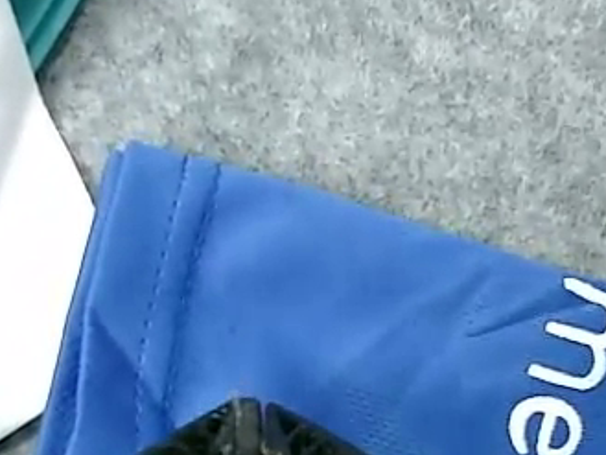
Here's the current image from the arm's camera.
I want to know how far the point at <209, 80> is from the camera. 15.8 centimeters
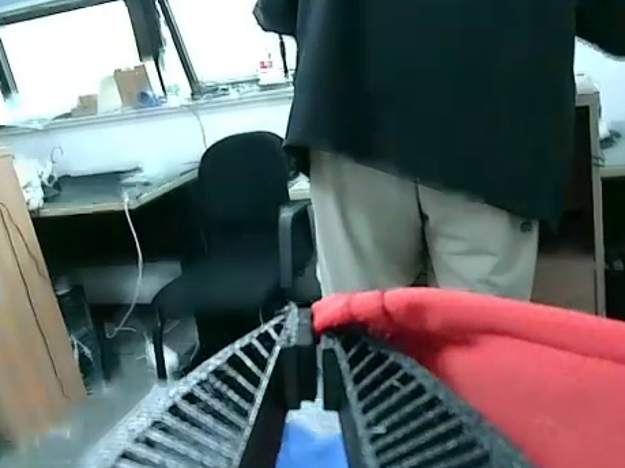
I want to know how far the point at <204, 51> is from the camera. 230.6 centimeters
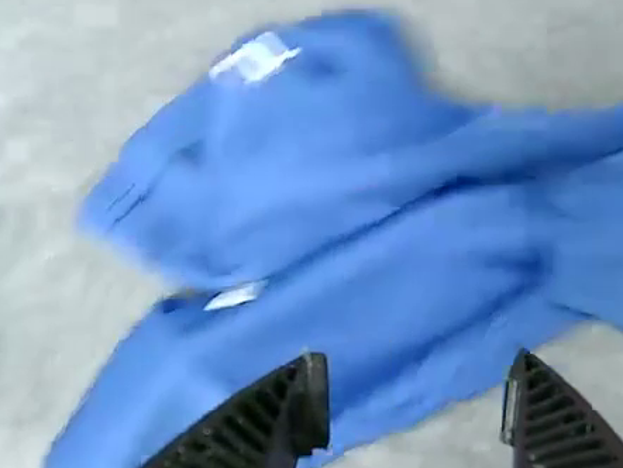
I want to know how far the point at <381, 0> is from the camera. 27.4 centimeters
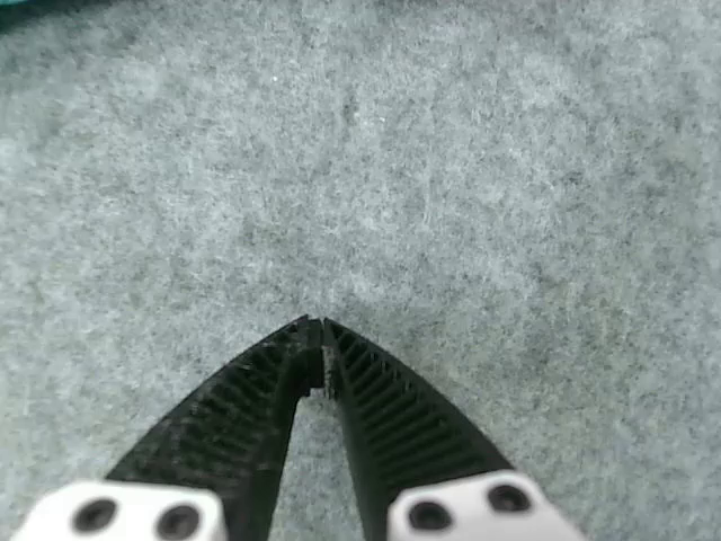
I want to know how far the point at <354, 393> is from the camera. 10.4 centimeters
